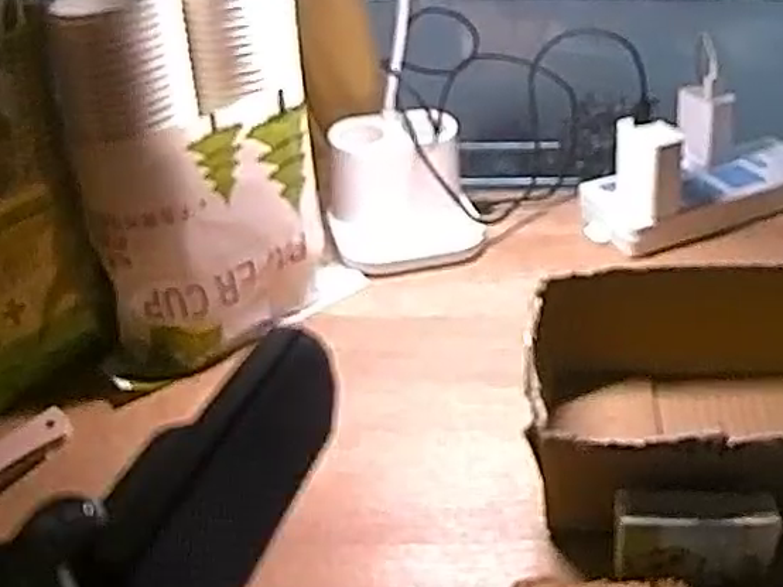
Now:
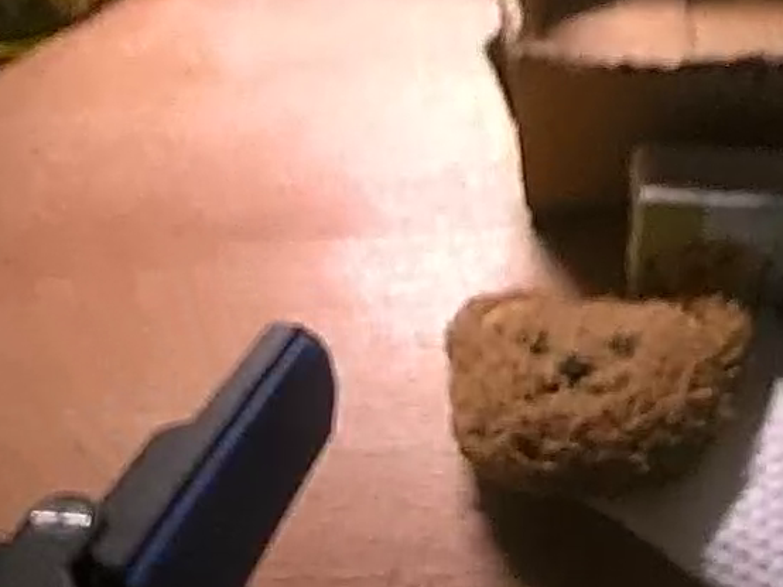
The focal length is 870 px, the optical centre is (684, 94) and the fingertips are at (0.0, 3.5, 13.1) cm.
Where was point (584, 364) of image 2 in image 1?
out of view
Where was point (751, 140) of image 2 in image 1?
[689, 486]
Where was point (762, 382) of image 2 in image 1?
out of view
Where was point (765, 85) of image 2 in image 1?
[695, 455]
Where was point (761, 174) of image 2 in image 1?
[695, 507]
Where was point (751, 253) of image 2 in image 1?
[691, 555]
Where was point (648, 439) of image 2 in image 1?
out of view
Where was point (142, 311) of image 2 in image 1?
out of view
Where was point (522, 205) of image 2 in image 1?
[543, 527]
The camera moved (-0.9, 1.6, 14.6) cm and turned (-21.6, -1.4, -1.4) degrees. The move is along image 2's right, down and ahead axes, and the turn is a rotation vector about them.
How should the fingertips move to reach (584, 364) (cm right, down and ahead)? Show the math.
Match in image 1: out of view, so can't triangulate
Depth by eye ≈ 18.6 cm
Right of the camera ≈ -2.2 cm
Down from the camera ≈ 6.0 cm
Offset = (right, down, depth) - fingertips = (-2.2, 6.0, 18.6) - (0.0, 3.5, 13.1) = (-2.2, 2.5, 5.5) cm
Between the fingers? no
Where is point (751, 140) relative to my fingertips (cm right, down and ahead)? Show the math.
Match in image 1: (689, 486)
Lens distortion: noticeable, but triangulation still works here
Without the rotation = (689, 486) rotated by (21.6, 1.4, 1.4) degrees = (704, 135)
Parallax in x = 704 - 751 = -47 px
Pixels from centre = 704 - 684 = 20 px
Depth = (focal length * move right - pixels from centre * move ahead) / parallax = (870 * (-0.9) - 20 * 14.6) / (-47) = (-783 - 292) / (-47) = -1075 / (-47) = 22.9 cm
Right of the camera = (x - centre x) * depth / focal length = (751 - 684) * 22.9 / 870 = 1.8 cm
Down from the camera = (y - centre y) * depth / focal length = (140 - 94) * 22.9 / 870 = 1.2 cm
Offset = (right, down, depth) - fingertips = (1.8, 1.2, 22.9) - (0.0, 3.5, 13.1) = (1.8, -2.3, 9.8) cm
Between the fingers? no
